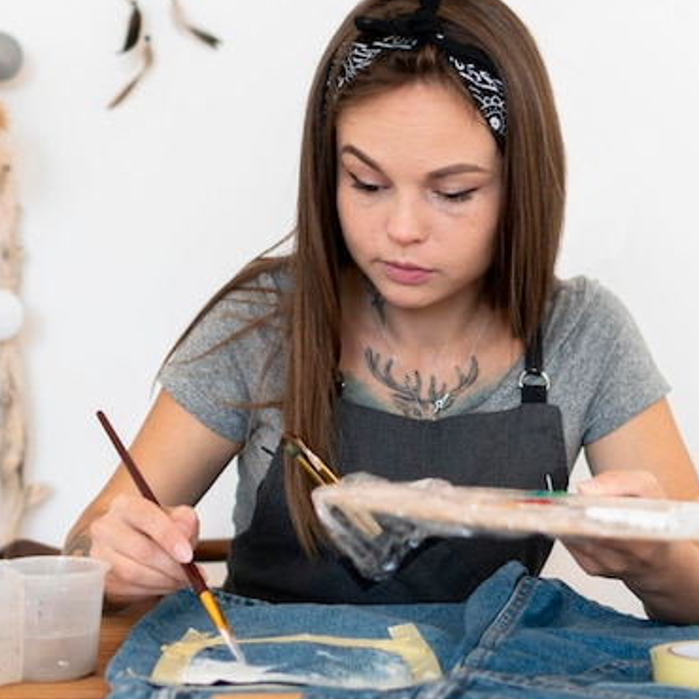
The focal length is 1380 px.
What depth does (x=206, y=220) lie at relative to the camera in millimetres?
2134

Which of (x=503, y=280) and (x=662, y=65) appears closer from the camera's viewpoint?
(x=503, y=280)

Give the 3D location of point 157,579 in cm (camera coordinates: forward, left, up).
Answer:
(114, 16, -19)

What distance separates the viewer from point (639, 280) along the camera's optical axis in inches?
82.8

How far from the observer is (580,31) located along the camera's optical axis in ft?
6.84

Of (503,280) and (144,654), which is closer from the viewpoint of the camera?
(144,654)

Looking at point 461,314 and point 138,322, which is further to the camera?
point 138,322

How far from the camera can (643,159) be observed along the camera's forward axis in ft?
6.86

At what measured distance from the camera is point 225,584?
1677mm

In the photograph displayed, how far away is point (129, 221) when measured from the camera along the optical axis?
7.00ft

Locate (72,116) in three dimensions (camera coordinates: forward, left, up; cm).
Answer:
(212, 42, 35)

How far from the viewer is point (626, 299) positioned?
211cm

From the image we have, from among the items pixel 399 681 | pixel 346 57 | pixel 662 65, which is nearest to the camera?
pixel 399 681

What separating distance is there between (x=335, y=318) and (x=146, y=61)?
737mm

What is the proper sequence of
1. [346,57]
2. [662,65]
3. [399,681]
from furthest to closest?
1. [662,65]
2. [346,57]
3. [399,681]

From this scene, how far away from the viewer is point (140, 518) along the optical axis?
3.68ft

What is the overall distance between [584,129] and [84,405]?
2.88 ft

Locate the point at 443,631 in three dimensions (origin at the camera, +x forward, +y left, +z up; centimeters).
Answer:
(107, -7, -22)

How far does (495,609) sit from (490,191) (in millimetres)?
514

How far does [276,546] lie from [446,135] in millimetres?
500

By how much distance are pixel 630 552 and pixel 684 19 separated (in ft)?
4.04

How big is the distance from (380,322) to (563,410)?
24cm

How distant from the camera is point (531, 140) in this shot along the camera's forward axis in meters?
1.44
